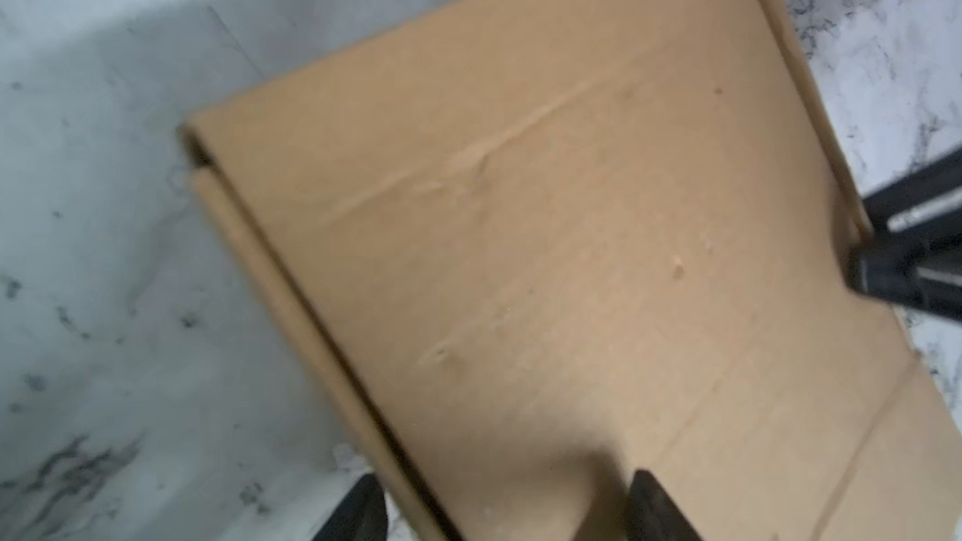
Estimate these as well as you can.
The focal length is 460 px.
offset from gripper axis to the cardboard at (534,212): right by 0.7 cm; up by 5.2 cm
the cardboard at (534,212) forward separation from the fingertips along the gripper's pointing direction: 1.8 cm
